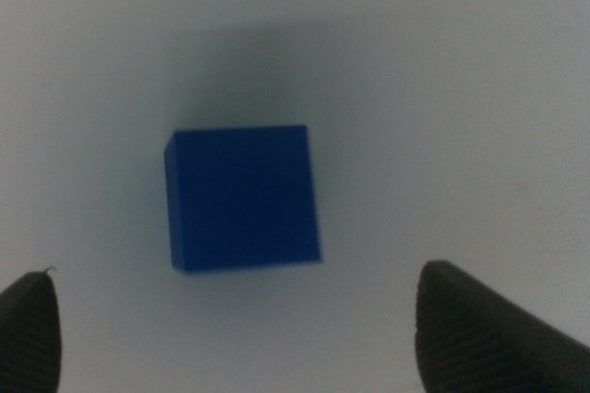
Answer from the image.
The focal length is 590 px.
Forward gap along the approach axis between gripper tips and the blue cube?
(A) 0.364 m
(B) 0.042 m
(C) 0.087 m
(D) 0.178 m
(C)
